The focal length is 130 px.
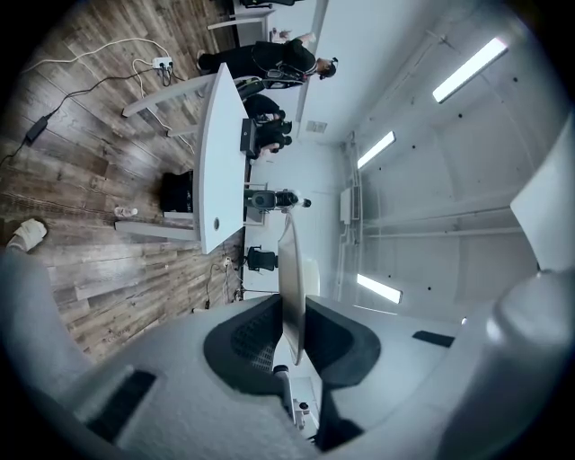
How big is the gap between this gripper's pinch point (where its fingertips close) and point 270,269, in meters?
3.54

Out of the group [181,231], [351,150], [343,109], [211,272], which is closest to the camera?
[181,231]

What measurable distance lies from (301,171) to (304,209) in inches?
47.05

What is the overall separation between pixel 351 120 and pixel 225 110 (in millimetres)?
3818

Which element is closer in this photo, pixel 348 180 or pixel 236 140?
pixel 236 140

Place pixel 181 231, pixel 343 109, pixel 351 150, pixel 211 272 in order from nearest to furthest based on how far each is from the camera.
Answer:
pixel 181 231 < pixel 211 272 < pixel 343 109 < pixel 351 150

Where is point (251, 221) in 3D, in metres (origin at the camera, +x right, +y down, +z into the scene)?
(-0.996, -0.213, 3.683)

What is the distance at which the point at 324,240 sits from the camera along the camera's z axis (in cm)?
383.1

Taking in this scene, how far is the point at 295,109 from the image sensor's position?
276.7 centimetres

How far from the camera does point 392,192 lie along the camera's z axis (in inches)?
95.00

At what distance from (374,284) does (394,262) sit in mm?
795

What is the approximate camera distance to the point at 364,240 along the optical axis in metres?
3.47

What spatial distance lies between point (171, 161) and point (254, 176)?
2990 mm

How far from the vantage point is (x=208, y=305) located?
1792 mm

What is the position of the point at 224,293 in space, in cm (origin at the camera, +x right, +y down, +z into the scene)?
(-126.3, 129.2, 243.9)

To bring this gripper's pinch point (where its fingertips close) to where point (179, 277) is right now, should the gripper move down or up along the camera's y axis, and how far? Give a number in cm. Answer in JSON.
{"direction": "down", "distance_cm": 46.9}

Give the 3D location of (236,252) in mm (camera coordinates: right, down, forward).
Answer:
(-1276, 604, 3299)

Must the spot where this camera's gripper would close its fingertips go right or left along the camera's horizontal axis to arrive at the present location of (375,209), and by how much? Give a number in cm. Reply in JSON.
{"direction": "right", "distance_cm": 215.8}

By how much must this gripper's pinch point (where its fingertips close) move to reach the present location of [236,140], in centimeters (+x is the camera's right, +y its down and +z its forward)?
(-32.5, -61.2, 62.8)

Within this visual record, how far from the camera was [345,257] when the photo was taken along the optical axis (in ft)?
11.12

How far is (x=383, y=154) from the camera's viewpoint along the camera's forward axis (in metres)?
2.52

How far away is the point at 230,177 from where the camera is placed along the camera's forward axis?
73.4 cm

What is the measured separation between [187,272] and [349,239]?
3430 millimetres

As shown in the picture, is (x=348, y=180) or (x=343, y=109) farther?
(x=348, y=180)

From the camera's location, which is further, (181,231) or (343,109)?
(343,109)

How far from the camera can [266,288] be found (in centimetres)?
364.4

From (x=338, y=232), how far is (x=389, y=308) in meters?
2.39
